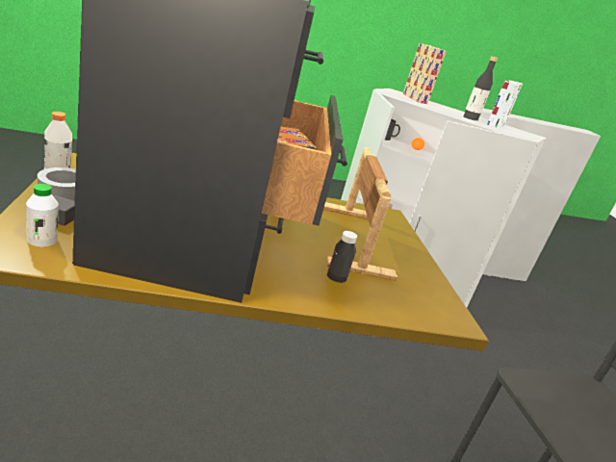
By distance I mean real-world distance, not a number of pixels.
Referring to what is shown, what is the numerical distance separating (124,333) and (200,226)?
1472 millimetres

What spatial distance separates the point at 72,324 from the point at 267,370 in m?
0.861

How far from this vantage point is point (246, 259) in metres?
0.878

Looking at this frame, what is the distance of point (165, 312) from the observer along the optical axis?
2.309 meters

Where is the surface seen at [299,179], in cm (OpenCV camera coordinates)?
(-1.5, -8.5, 83.0)

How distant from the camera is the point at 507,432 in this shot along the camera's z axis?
7.174ft

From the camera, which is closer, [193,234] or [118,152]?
[118,152]

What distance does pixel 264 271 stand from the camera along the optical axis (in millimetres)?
1037

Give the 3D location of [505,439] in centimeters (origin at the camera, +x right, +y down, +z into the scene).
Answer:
(81.7, 86.7, 214.7)

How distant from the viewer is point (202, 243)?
0.866 meters

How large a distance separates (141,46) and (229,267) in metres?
0.390

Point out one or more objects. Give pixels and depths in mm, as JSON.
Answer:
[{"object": "bottle", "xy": [58, 142], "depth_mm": 1149}]

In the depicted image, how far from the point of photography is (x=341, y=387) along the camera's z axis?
2166mm

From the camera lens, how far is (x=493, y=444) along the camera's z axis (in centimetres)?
210.3

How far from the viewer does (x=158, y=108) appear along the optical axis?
2.509 ft

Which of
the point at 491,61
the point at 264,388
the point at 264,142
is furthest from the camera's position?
the point at 491,61

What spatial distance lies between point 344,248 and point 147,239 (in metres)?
0.400

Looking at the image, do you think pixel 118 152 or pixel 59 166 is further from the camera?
pixel 59 166
